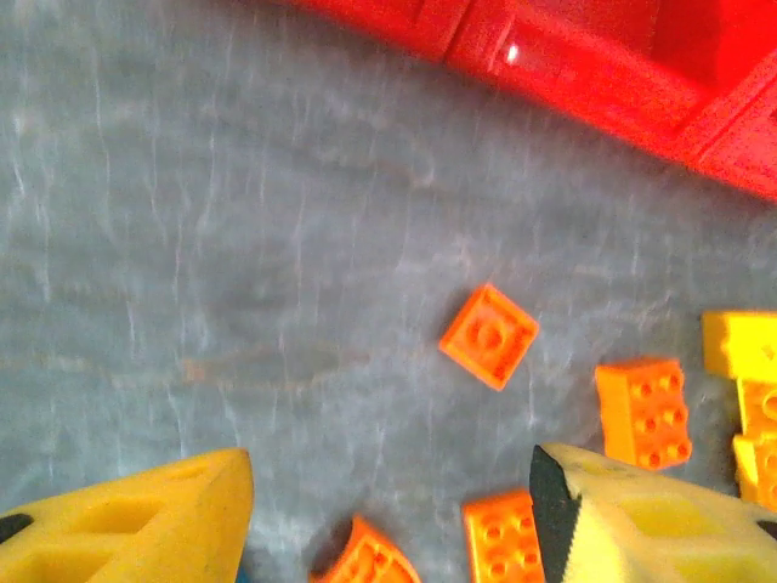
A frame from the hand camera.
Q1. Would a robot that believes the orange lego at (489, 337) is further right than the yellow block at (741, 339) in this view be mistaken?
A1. Yes

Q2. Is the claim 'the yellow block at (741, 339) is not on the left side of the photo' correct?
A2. Yes

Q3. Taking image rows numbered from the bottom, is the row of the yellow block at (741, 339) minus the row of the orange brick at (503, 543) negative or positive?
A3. Positive

